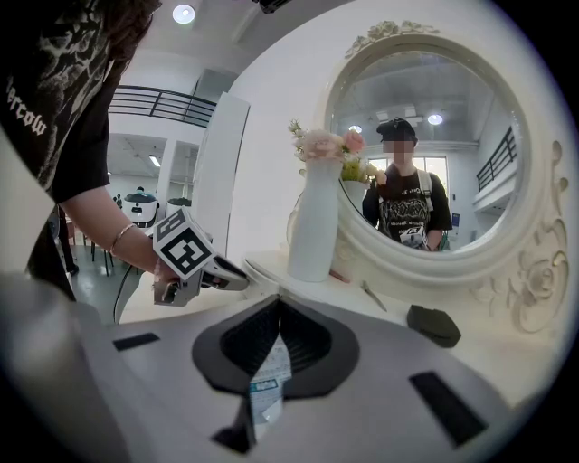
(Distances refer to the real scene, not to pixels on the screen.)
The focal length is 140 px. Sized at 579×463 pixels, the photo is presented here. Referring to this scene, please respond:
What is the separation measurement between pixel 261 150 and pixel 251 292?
26.43 inches

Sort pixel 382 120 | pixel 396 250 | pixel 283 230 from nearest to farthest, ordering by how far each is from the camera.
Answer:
1. pixel 396 250
2. pixel 382 120
3. pixel 283 230

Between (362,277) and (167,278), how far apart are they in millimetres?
359

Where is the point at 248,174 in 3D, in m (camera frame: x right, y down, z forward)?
(-0.215, -0.335, 0.757)

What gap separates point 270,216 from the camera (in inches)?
21.84

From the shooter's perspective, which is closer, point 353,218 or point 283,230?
point 353,218

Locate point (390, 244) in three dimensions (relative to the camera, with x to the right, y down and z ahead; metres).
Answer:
(0.184, 0.024, 0.203)

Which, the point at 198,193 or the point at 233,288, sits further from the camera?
the point at 198,193

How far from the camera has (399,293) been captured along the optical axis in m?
0.189

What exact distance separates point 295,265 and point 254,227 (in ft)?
1.442

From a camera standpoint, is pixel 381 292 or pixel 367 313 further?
pixel 381 292

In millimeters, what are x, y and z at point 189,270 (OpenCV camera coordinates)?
(-136, 57, 167)

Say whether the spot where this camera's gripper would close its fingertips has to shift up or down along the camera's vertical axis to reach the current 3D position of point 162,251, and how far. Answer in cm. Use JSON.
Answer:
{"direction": "up", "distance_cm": 2.5}

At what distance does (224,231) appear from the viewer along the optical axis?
964 millimetres

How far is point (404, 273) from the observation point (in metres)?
0.179

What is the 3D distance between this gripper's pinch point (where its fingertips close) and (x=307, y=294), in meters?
0.122

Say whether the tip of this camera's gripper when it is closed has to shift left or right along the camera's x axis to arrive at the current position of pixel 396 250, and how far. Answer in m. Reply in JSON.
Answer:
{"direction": "right", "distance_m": 0.197}

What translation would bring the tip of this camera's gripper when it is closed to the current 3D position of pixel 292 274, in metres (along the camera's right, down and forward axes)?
(0.023, 0.035, 0.160)

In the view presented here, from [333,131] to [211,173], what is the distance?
827mm

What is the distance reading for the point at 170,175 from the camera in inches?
84.20

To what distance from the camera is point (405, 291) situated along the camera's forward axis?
0.595 feet

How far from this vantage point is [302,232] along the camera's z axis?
0.254m

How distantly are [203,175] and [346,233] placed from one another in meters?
0.940

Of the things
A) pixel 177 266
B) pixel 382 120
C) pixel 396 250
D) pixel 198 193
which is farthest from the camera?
pixel 198 193

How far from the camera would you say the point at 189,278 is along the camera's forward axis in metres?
0.174

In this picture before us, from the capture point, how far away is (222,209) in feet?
3.032

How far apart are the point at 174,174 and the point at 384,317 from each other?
3740 millimetres
